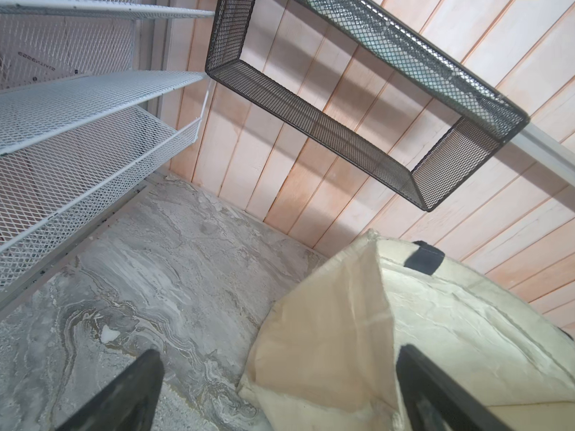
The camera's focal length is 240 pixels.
The z-distance from the camera to the point at (377, 351) is 7.4 inches.
The point at (177, 38) and the point at (499, 231) are 26.4 inches apart.
A string stretched from the point at (438, 21) to the point at (559, 305) would measure 23.3 inches.
The distance between the lens and the point at (559, 305) is 20.5 inches.
Between the point at (499, 231) and the point at (177, 38), the more distant from the lens is the point at (499, 231).
distance from the point at (247, 294) to the point at (224, 282) is roughly 1.7 inches
Looking through the camera, the point at (247, 294) is about 16.4 inches away.
